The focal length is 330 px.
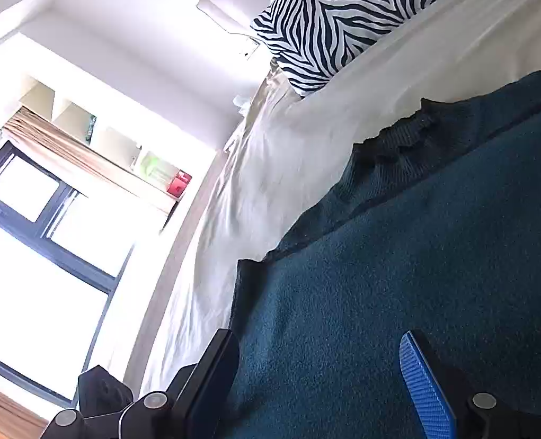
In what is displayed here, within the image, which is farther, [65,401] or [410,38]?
[65,401]

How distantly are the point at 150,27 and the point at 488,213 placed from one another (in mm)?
2370

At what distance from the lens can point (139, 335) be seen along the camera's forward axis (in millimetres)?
1364

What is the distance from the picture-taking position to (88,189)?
2.40m

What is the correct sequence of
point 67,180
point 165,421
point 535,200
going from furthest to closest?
point 67,180, point 535,200, point 165,421

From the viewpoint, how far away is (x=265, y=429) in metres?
0.25

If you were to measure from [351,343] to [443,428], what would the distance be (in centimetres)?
16.8

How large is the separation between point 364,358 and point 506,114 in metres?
0.22

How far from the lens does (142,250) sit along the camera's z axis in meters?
2.50

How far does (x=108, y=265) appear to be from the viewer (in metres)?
2.42

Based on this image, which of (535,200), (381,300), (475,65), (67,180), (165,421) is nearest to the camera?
(165,421)

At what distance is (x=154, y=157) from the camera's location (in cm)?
244.6

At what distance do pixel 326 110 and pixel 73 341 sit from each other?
2432mm

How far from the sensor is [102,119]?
2.07 m

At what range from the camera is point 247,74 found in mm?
2044

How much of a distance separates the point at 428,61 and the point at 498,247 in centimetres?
33.3

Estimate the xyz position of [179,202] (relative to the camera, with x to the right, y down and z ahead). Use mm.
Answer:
(-702, -143, 2475)

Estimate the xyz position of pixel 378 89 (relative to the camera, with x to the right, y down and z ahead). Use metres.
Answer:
(0.158, -0.204, 0.458)

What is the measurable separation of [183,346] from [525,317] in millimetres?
561

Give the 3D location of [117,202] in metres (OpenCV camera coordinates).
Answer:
(-1.261, -0.166, 2.501)

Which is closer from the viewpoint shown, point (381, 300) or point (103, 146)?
point (381, 300)

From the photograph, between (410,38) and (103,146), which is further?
(103,146)

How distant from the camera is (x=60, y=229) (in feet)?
7.46
